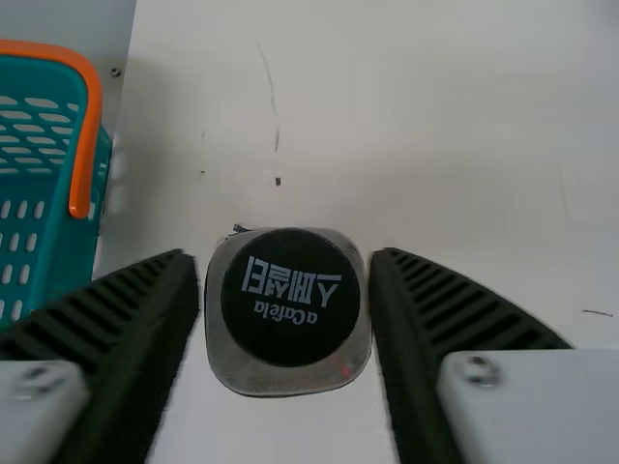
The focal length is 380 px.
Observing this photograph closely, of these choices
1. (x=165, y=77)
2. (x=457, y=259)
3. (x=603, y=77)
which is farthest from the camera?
(x=603, y=77)

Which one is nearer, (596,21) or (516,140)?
(516,140)

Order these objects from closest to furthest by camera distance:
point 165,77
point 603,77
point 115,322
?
point 115,322
point 165,77
point 603,77

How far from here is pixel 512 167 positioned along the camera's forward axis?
0.306 m

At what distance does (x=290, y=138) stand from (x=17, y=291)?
0.334 metres

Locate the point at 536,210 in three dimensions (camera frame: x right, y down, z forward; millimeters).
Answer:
(180, -12, 297)

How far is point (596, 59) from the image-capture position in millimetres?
341

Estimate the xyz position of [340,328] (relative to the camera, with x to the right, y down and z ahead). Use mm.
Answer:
(9, 28, 104)

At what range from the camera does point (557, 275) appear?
0.284 metres

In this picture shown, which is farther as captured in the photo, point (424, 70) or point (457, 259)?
point (424, 70)

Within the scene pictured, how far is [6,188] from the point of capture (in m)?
0.421

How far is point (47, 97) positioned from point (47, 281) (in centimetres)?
17.4

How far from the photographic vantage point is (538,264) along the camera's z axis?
0.936ft

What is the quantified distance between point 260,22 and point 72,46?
0.900ft

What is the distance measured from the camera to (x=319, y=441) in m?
0.243

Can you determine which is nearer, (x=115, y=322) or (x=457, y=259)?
(x=115, y=322)

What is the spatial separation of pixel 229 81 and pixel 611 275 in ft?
1.108

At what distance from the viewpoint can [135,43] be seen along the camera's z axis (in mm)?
316

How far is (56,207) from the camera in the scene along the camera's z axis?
0.682 feet

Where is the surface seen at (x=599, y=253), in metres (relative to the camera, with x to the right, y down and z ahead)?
(0.225, 0.022, 0.291)

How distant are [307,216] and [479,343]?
21.1 cm

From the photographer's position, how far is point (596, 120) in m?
0.324

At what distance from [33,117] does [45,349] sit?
0.327 metres
